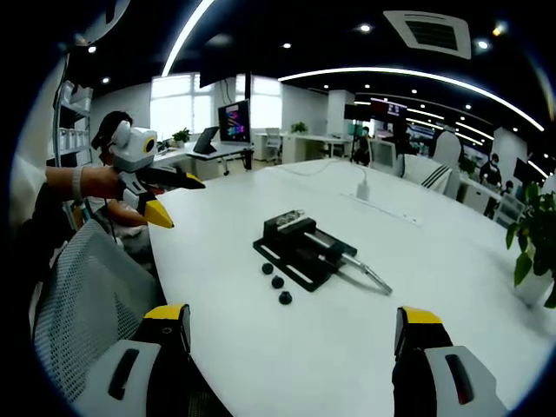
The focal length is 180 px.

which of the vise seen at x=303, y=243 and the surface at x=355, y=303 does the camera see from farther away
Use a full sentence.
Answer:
Seen from the camera, of the vise seen at x=303, y=243 and the surface at x=355, y=303 the further one is the vise seen at x=303, y=243.
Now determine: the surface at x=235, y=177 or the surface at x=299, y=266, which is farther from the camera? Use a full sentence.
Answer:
Comparing the surface at x=299, y=266 and the surface at x=235, y=177, the more distant object is the surface at x=235, y=177.
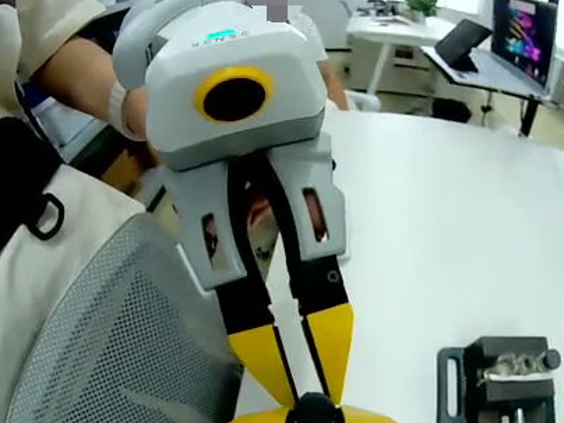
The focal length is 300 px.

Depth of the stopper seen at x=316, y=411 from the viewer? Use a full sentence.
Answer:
The stopper seen at x=316, y=411 is at a depth of 10.3 cm.
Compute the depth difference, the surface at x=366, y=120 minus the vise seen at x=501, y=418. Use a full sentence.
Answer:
The additional distance from the camera to the surface at x=366, y=120, beyond the vise seen at x=501, y=418, is 42.2 cm.
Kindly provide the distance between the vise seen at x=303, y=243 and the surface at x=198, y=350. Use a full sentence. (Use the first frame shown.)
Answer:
From the vise seen at x=303, y=243 to the surface at x=198, y=350 it is 23.4 cm.
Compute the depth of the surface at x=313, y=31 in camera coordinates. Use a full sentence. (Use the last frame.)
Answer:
Seen from the camera, the surface at x=313, y=31 lies at a depth of 94.3 cm.
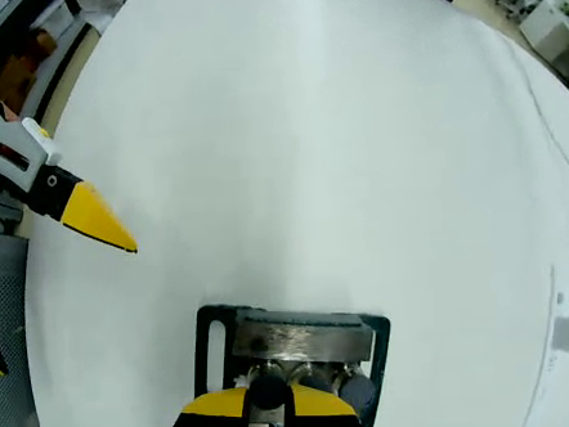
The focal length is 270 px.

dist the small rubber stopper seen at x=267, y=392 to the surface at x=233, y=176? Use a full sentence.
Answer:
In the real scene, the small rubber stopper seen at x=267, y=392 and the surface at x=233, y=176 are separated by 14.6 cm, point to point.
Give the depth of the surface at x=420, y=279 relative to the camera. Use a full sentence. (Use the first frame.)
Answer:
Looking through the camera, the surface at x=420, y=279 is about 26.2 cm away.
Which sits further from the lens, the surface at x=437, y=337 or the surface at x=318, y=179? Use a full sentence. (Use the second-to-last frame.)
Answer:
Between the surface at x=437, y=337 and the surface at x=318, y=179, the one that lies farther from the camera is the surface at x=437, y=337.
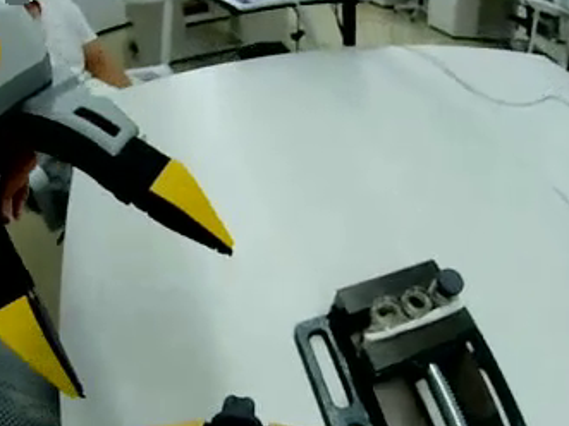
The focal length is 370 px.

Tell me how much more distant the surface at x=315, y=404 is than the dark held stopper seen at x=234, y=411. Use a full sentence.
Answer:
Seen from the camera, the surface at x=315, y=404 lies further off than the dark held stopper seen at x=234, y=411 by about 10.4 cm.
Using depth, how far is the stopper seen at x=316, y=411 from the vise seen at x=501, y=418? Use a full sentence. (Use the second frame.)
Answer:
Going straight from the stopper seen at x=316, y=411 to the vise seen at x=501, y=418 covers 19.2 cm.
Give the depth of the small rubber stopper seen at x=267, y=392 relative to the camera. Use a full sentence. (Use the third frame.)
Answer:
The small rubber stopper seen at x=267, y=392 sits 9.8 cm from the camera.
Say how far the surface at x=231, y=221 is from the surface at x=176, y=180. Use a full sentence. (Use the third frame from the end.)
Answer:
The estimated distance from the surface at x=176, y=180 to the surface at x=231, y=221 is 3.4 cm.
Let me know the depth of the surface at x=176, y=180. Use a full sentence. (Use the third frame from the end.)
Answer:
The surface at x=176, y=180 has a depth from the camera of 13.6 cm.
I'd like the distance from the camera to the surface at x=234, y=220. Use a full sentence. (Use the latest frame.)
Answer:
From the lens, the surface at x=234, y=220 is about 33.3 cm away.
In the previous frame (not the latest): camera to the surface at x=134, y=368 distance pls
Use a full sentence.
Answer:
Relative to the camera, the surface at x=134, y=368 sits at a depth of 15.6 cm.
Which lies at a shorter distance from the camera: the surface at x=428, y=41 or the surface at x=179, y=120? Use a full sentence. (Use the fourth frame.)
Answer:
Between the surface at x=179, y=120 and the surface at x=428, y=41, the nearer to the camera turns out to be the surface at x=179, y=120.
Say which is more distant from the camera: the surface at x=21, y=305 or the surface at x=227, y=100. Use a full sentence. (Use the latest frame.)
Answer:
Of the surface at x=21, y=305 and the surface at x=227, y=100, the one farther from the camera is the surface at x=227, y=100.
